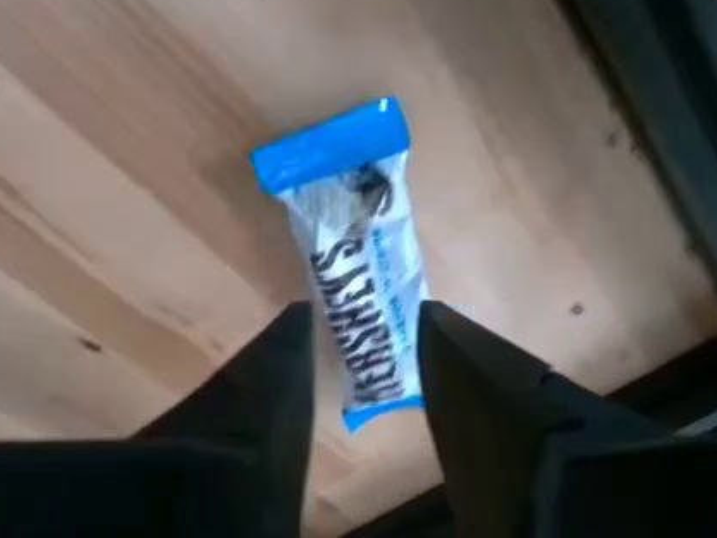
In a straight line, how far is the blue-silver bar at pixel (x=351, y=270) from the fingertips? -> Around 2.2 cm to the blue-silver bar at pixel (x=351, y=270).
